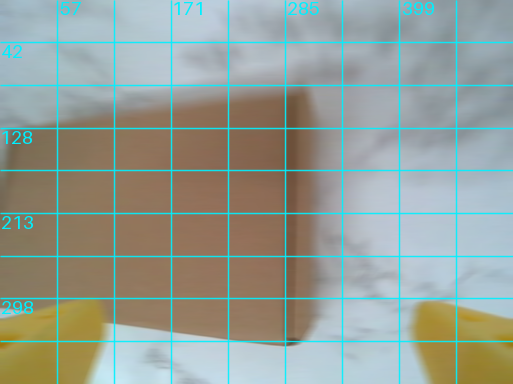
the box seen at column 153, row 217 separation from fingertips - 6.1 inches.
